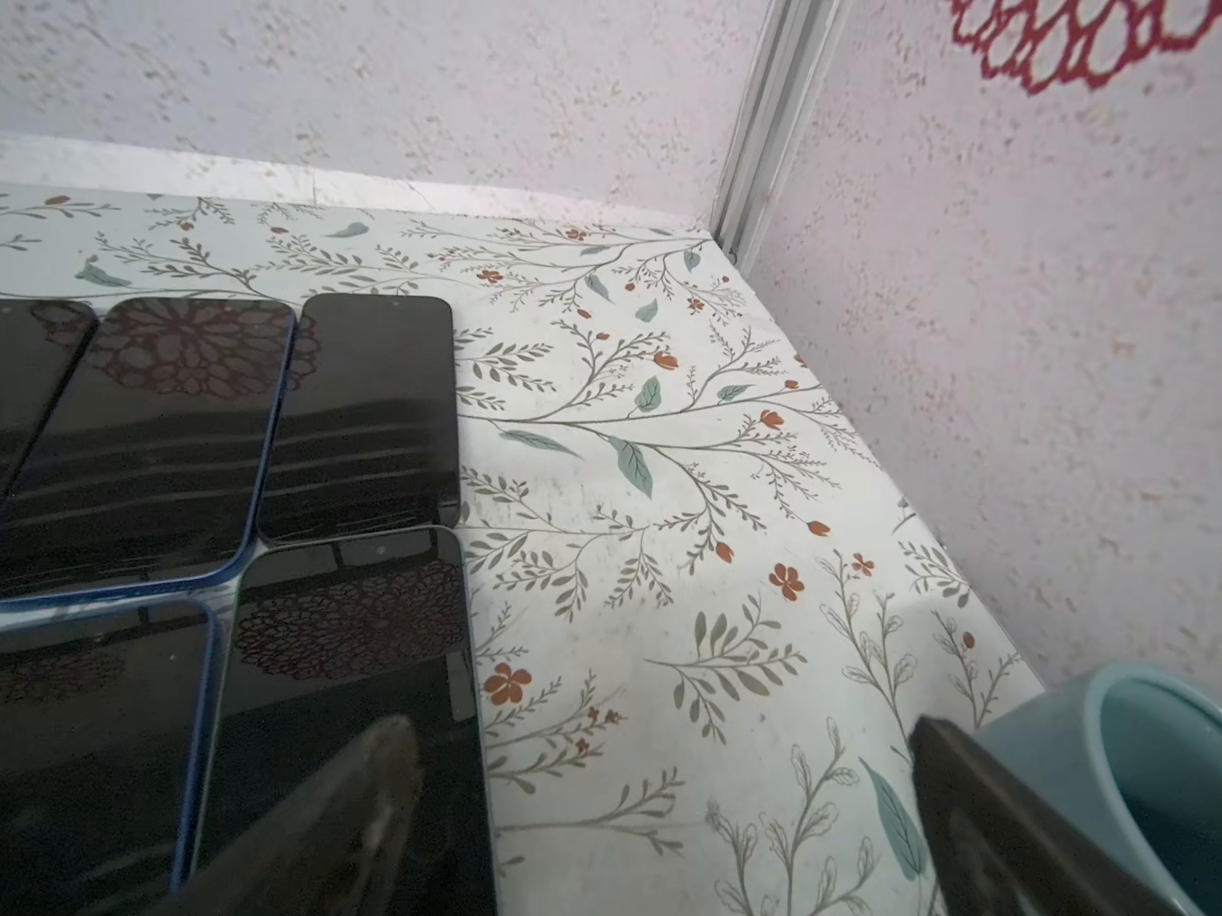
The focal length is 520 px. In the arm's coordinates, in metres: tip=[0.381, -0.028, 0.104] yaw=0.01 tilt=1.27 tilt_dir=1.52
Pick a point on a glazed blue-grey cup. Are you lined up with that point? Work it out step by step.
Glazed blue-grey cup: pixel (1183, 797)
Spot straight below the gripper: (603, 866)
Offset right in the picture ≈ 0.190 m
Offset up in the picture ≈ 0.020 m
Picture right, in the arm's axes = (cos(yaw), sin(yaw)) = (cos(0.01), sin(0.01)) = (1.000, 0.010)
Picture up, in the arm's axes = (-sin(yaw), cos(yaw)) = (-0.010, 1.000)
Move = offset right × picture right + offset up × picture up = 0.190 × (1.000, 0.010) + 0.020 × (-0.010, 1.000) = (0.190, 0.022) m
New position = tip + move = (0.381, -0.028) + (0.190, 0.022) = (0.571, -0.006) m
Length of the move = √(0.190² + 0.022²) = 0.191 m
Lined up (within 0.02 m)? 0.191 ≥ 0.02, so no
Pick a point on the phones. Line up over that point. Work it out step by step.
Phones: pixel (143, 451)
Spot straight below the gripper: (603, 866)
Offset right in the picture ≈ -0.194 m
Offset up in the picture ≈ 0.113 m
Picture right, in the arm's axes = (cos(yaw), sin(yaw)) = (cos(0.01), sin(0.01)) = (1.000, 0.010)
Picture up, in the arm's axes = (-sin(yaw), cos(yaw)) = (-0.010, 1.000)
Move = offset right × picture right + offset up × picture up = -0.194 × (1.000, 0.010) + 0.113 × (-0.010, 1.000) = (-0.195, 0.111) m
New position = tip + move = (0.381, -0.028) + (-0.195, 0.111) = (0.186, 0.083) m
Length of the move = √((-0.195)² + 0.111²) = 0.224 m
Lined up before the move (within 0.02 m)? 0.224 ≥ 0.02, so no
